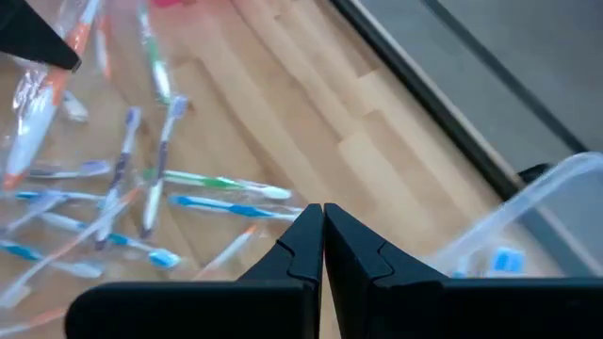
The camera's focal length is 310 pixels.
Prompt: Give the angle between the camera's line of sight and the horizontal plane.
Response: Approx. 70 deg

